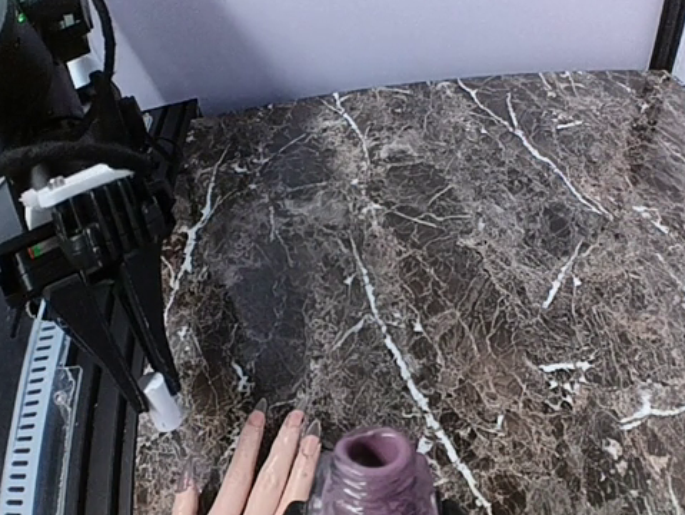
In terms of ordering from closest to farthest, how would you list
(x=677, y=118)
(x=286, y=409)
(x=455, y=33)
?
(x=286, y=409), (x=677, y=118), (x=455, y=33)

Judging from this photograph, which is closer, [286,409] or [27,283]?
[27,283]

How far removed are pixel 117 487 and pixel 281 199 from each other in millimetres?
299

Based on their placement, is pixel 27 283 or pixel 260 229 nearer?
pixel 27 283

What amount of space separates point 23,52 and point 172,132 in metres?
0.431

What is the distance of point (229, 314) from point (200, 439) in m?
0.108

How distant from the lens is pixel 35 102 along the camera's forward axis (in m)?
0.198

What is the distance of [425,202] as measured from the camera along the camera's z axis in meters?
0.452

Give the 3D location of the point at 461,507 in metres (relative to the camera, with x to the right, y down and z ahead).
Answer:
(0.072, 0.154, 0.269)

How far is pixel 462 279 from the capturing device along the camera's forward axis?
0.386 m

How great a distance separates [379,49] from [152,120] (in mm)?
324

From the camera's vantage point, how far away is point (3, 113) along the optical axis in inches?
7.18

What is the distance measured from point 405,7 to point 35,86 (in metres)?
0.518

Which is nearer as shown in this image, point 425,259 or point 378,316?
point 378,316

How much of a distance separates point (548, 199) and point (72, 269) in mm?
401

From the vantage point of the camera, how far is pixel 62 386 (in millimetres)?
353

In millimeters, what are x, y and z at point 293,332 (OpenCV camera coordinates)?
(-37, 57, 372)

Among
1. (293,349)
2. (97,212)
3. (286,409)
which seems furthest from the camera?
(293,349)

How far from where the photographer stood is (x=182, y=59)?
1.972 ft

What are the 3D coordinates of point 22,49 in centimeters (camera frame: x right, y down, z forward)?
(-14.0, -9.1, 17.0)

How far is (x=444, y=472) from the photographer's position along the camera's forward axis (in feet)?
0.936

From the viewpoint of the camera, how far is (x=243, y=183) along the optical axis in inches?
19.74

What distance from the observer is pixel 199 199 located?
1.613 feet
